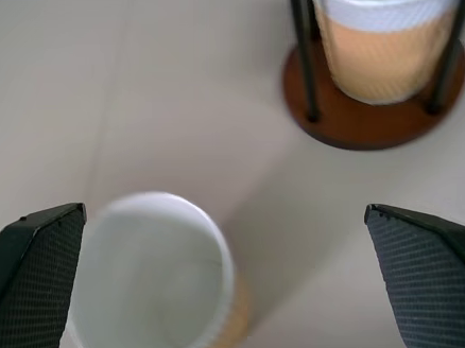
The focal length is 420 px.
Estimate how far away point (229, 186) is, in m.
0.27
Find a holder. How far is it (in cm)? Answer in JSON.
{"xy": [343, 122], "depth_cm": 24.4}
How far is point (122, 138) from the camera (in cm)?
32.0
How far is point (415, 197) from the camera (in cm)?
23.3
